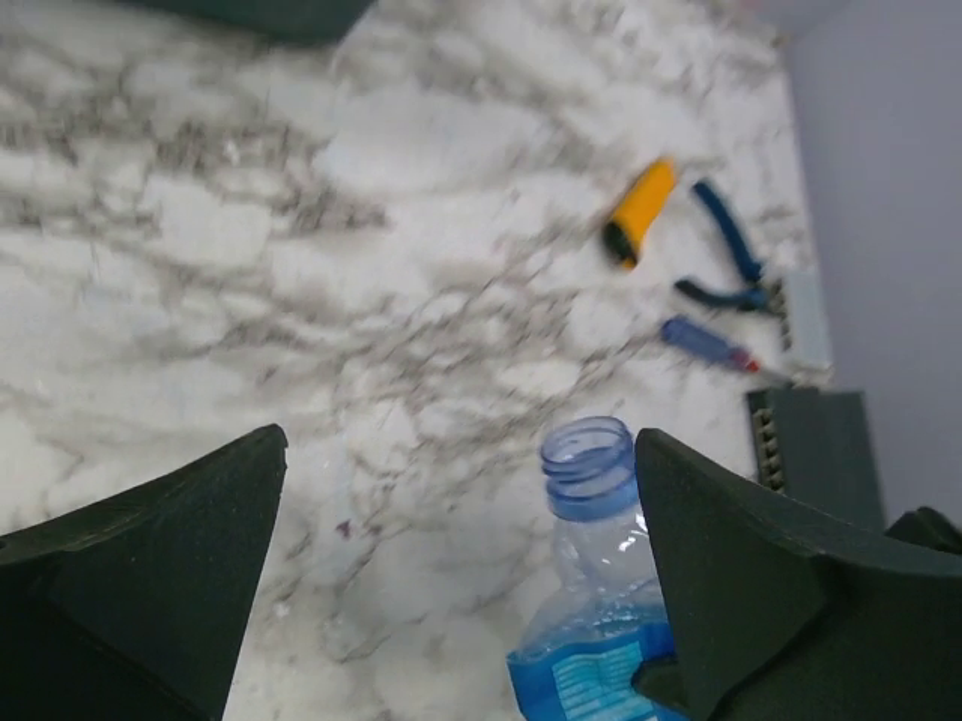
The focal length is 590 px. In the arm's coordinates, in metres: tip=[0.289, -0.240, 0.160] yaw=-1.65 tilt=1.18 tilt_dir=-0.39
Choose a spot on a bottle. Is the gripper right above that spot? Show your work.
Bottle: at (589, 637)
Where the gripper would land: (269, 463)
Gap right in the image ≈ 0.092 m
Gap up in the image ≈ -0.069 m
Image right, in the arm's axes = (cos(yaw), sin(yaw)) = (cos(-1.65), sin(-1.65)) = (-0.079, -0.997)
Image up, in the arm's axes = (-sin(yaw), cos(yaw)) = (0.997, -0.079)
Move = gap right × image right + gap up × image up = 0.092 × (-0.079, -0.997) + (-0.069) × (0.997, -0.079) = (-0.076, -0.086) m
Goal = tip + move = (0.289, -0.240) + (-0.076, -0.086) = (0.213, -0.326) m
Distance to move = √((-0.076)² + (-0.086)²) = 0.115 m
Lined up (within 0.02 m)? 0.115 ≥ 0.02, so no
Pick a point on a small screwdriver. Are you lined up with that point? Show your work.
Small screwdriver: at (683, 334)
Where the gripper would land: (269, 463)
Gap right in the image ≈ 0.315 m
Gap up in the image ≈ 0.108 m
Image right, in the arm's axes = (cos(yaw), sin(yaw)) = (cos(-1.65), sin(-1.65)) = (-0.079, -0.997)
Image up, in the arm's axes = (-sin(yaw), cos(yaw)) = (0.997, -0.079)
Move = gap right × image right + gap up × image up = 0.315 × (-0.079, -0.997) + 0.108 × (0.997, -0.079) = (0.083, -0.323) m
Goal = tip + move = (0.289, -0.240) + (0.083, -0.323) = (0.372, -0.563) m
Distance to move = √(0.083² + (-0.323)²) = 0.333 m
Lined up (within 0.02 m)? 0.333 ≥ 0.02, so no
